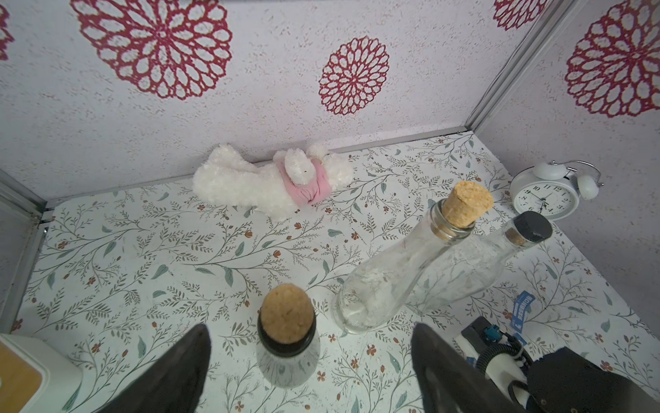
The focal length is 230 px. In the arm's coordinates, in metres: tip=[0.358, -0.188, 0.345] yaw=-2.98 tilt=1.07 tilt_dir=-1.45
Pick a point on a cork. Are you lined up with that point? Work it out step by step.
Cork: at (468, 201)
Going straight down, the gripper lands at: (300, 363)
Gap right in the image ≈ 0.092 m
Gap up in the image ≈ 0.065 m
Image right, in the arm's axes = (cos(yaw), sin(yaw)) = (cos(-2.98), sin(-2.98)) = (-0.987, -0.161)
Image up, in the arm's axes = (-sin(yaw), cos(yaw)) = (0.161, -0.987)
Move = gap right × image right + gap up × image up = 0.092 × (-0.987, -0.161) + 0.065 × (0.161, -0.987) = (-0.080, -0.079) m
Target = tip + move = (0.358, -0.188) + (-0.080, -0.079) = (0.278, -0.267) m
Distance to move = √((-0.080)² + (-0.079)²) = 0.112 m
Lined up (within 0.02 m)? 0.112 ≥ 0.02, so no
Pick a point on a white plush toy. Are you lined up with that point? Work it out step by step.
White plush toy: at (296, 181)
Going straight down, the gripper lands at: (300, 363)
Gap right in the image ≈ -0.017 m
Gap up in the image ≈ 0.246 m
Image right, in the arm's axes = (cos(yaw), sin(yaw)) = (cos(-2.98), sin(-2.98)) = (-0.987, -0.161)
Image up, in the arm's axes = (-sin(yaw), cos(yaw)) = (0.161, -0.987)
Move = gap right × image right + gap up × image up = -0.017 × (-0.987, -0.161) + 0.246 × (0.161, -0.987) = (0.056, -0.240) m
Target = tip + move = (0.358, -0.188) + (0.056, -0.240) = (0.414, -0.428) m
Distance to move = √(0.056² + (-0.240)²) = 0.246 m
Lined up (within 0.02 m)? 0.246 ≥ 0.02, so no
